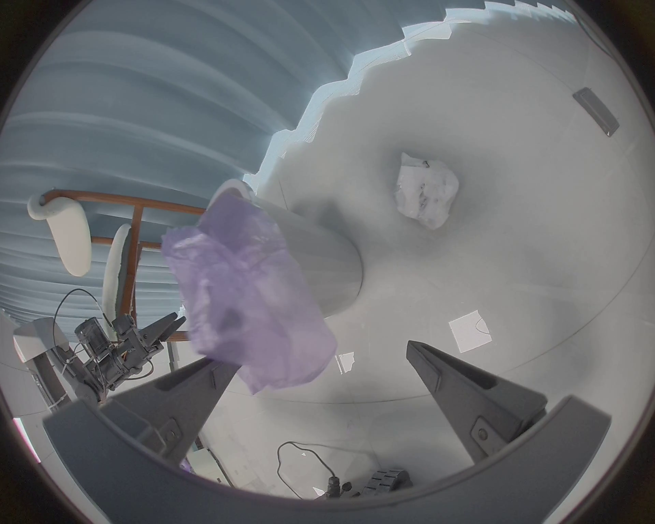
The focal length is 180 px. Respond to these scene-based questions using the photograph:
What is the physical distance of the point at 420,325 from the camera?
0.818 ft

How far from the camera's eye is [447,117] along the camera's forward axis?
225 mm

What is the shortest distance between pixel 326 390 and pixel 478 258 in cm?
39.4

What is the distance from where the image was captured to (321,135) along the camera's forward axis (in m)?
0.416

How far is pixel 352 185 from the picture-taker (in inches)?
14.13

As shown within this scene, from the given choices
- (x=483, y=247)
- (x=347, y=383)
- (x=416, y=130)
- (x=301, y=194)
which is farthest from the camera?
(x=301, y=194)

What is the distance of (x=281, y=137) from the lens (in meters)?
0.531

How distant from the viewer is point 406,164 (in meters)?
0.205

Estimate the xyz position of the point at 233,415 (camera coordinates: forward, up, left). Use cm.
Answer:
(67.0, -79.7, 48.7)

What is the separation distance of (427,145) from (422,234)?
0.550 ft

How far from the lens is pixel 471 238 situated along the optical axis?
21.1cm

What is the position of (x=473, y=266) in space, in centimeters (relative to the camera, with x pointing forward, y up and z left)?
(20.7, -0.6, -21.0)

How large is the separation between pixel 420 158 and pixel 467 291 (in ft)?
0.775

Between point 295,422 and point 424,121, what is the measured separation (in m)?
0.804

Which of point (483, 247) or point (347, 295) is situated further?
point (347, 295)

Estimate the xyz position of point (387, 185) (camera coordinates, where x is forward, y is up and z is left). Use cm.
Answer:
(31.1, 14.7, -11.5)

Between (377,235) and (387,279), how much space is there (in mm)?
84

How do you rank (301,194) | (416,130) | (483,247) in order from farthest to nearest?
(301,194) > (416,130) > (483,247)

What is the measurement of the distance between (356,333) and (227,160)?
2.022 feet

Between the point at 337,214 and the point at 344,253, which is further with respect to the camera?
the point at 337,214

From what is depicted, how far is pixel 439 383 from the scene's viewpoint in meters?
0.061

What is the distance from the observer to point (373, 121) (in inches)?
12.71

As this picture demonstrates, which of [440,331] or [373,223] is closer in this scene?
[440,331]
